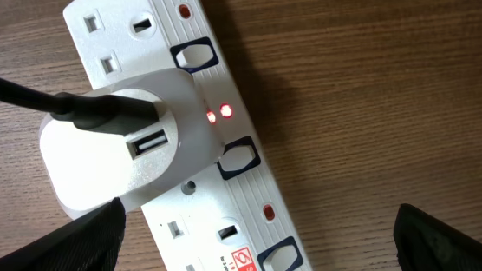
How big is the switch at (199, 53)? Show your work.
True size ≈ 1.8 cm
Endpoints: (177, 61), (212, 50)
Size in the image = √((212 - 177)² + (61 - 50)²) = 37 px
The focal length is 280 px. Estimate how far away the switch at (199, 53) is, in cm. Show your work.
Distance = focal length × true size / size in the image = 280 × 1.8 / 37 = 13.6 cm
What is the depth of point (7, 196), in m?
0.16
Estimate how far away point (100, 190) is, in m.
0.10
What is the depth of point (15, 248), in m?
0.16
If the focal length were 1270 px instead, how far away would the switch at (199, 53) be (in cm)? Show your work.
Distance = focal length × true size / size in the image = 1270 × 1.8 / 37 = 61.8 cm
